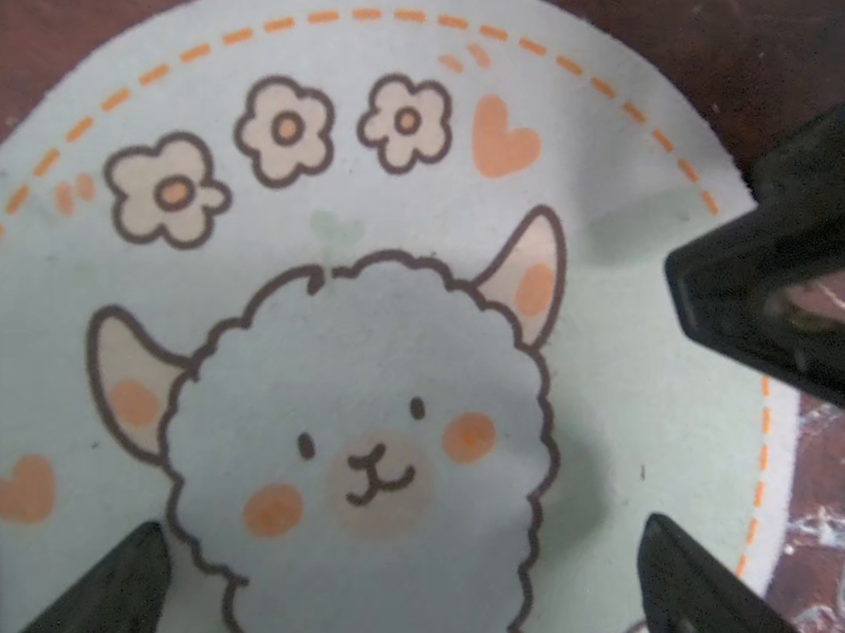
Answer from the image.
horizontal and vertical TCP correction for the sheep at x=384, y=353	Left: 0 centimeters, then up: 3 centimeters.
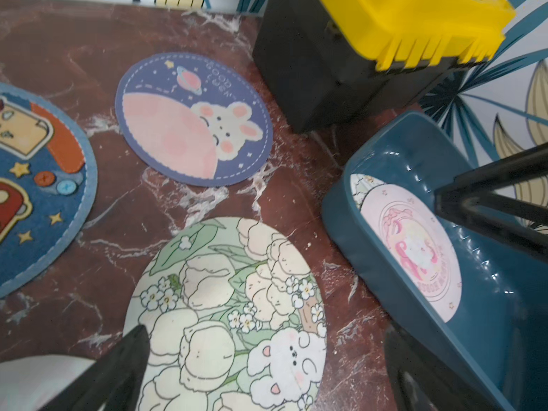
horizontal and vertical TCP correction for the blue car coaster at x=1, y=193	Left: 20 centimeters, then up: 1 centimeter.
